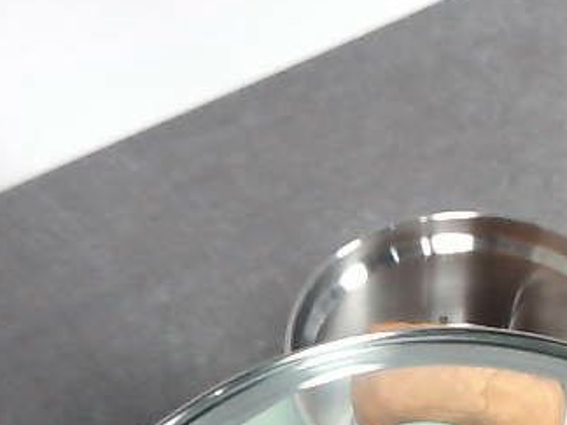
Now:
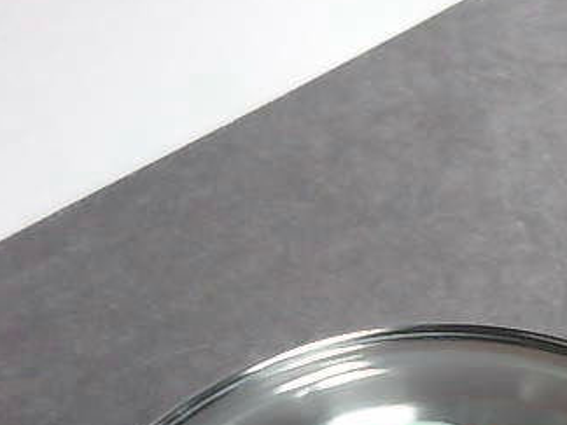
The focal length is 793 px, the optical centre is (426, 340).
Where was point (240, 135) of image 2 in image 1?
[368, 46]
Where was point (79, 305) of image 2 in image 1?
[247, 162]
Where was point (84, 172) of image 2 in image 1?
[252, 63]
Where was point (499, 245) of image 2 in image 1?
[554, 157]
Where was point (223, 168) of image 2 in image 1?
[353, 72]
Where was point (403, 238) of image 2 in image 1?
[483, 143]
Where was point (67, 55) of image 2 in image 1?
out of view
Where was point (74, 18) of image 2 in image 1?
out of view
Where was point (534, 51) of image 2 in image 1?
out of view
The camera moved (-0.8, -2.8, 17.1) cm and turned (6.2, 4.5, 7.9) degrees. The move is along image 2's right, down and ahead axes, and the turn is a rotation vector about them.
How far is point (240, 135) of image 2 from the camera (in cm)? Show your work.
In image 1: (368, 46)
Lens distortion: small
Without the rotation = (368, 46) rotated by (-6.2, -4.5, -7.9) degrees = (275, 152)
Shift in x = 275 − 240 = 35 px
Pixels from centre = 275 − 426 = -151 px
Depth = (focal length × move right − pixels from centre × move ahead) / shift = (793 × (-0.8) − (-151) × 17.1) / 35 = (-634.4 − (-2582.1)) / 35 = 1947.7 / 35 = 55.6 cm
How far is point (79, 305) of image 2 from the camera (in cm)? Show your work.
In image 1: (247, 162)
Lens distortion: small
Without the rotation = (247, 162) rotated by (-6.2, -4.5, -7.9) degrees = (167, 278)
Shift in x = 167 − 79 = 88 px
Pixels from centre = 167 − 426 = -259 px
Depth = (focal length × move right − pixels from centre × move ahead) / shift = (793 × (-0.8) − (-259) × 17.1) / 88 = (-634.4 − (-4428.9)) / 88 = 3794.5 / 88 = 43.1 cm
